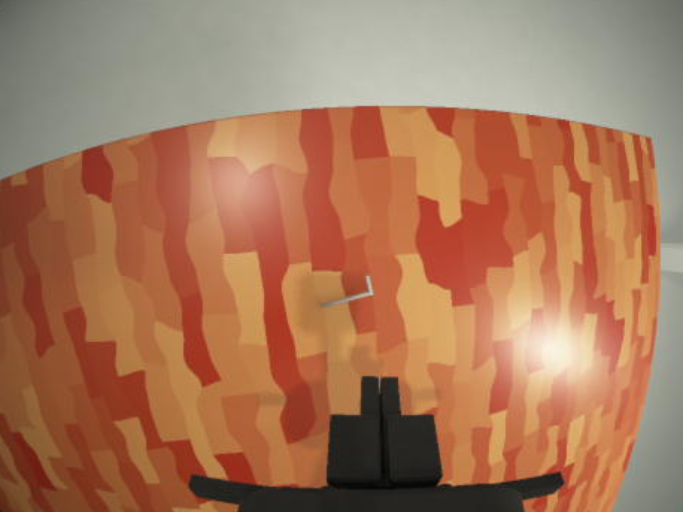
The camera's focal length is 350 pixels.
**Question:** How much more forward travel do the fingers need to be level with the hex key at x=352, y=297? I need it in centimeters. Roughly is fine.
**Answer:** 10 cm

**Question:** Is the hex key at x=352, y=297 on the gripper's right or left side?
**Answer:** left

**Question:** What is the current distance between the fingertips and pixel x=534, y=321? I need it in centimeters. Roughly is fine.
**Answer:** 21 cm

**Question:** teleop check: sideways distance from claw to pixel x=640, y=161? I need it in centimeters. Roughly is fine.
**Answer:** right by 33 cm

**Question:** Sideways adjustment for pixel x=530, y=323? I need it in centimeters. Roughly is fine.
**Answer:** right by 15 cm

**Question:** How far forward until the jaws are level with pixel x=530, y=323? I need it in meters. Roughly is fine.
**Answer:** 0.13 m

